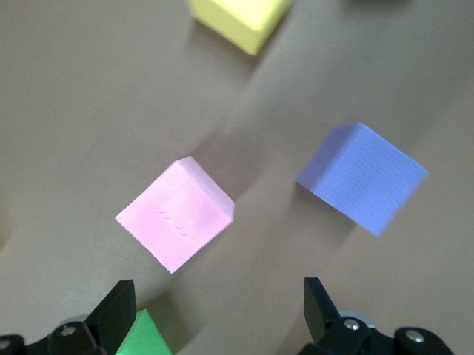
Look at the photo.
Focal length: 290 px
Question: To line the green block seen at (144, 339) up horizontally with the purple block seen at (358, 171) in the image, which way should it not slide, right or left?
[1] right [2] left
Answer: [2]

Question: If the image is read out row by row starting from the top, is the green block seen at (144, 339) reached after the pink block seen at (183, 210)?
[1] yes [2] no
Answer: [1]

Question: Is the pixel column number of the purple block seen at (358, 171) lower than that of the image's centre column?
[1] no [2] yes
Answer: [1]

